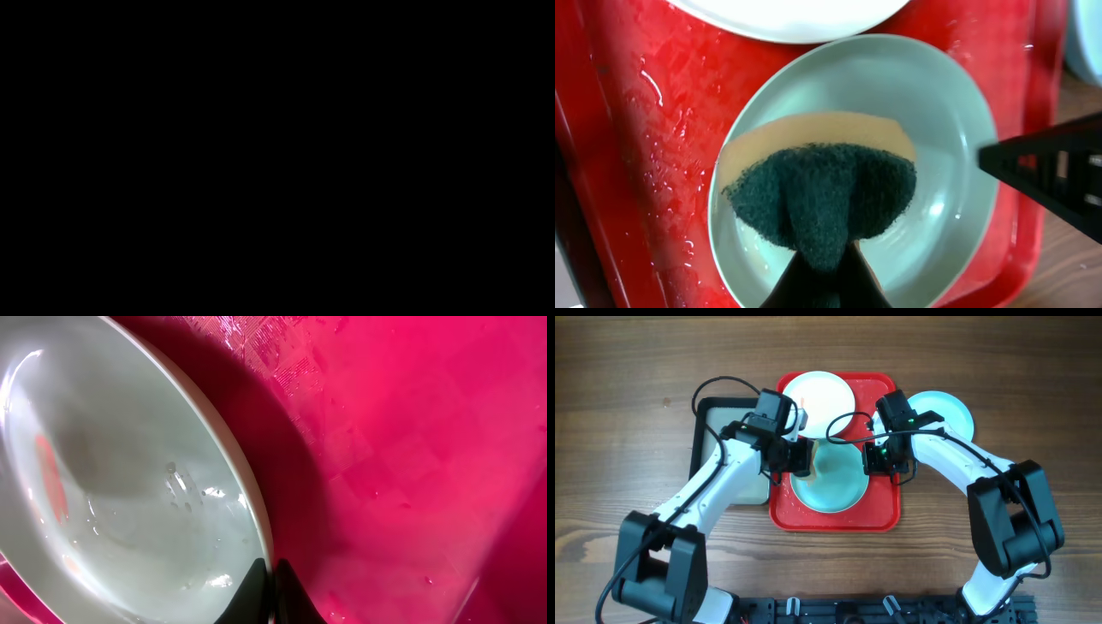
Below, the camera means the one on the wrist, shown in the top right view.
The depth of the sponge at pixel (820,185) is 72 millimetres.
Going straight from the turquoise plate at pixel (941,111) to the sponge at pixel (820,185) covers 139 millimetres.
Weighing the turquoise plate at pixel (941,111) against the red tray at pixel (632,128) for camera distance, the nearer is the red tray.
Of the point at (947,182) and the point at (619,47), the one nearer the lens is the point at (619,47).
